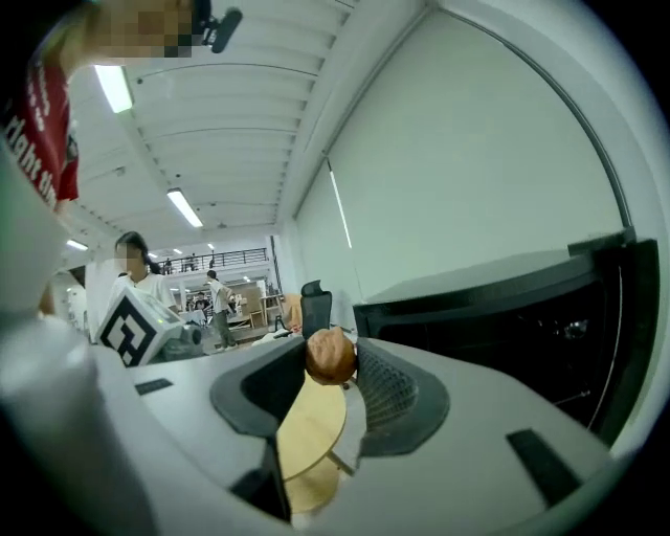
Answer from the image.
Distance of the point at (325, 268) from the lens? About 2.21 meters
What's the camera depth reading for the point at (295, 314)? About 3.04 meters
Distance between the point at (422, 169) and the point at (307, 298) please About 1.72 meters
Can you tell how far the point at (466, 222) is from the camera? About 0.62 meters
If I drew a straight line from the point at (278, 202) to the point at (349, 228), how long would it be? About 2.20 meters
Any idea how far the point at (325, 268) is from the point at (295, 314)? About 1.42 meters
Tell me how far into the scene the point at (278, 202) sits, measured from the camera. About 3.08 meters
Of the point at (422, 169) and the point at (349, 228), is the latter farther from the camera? Yes
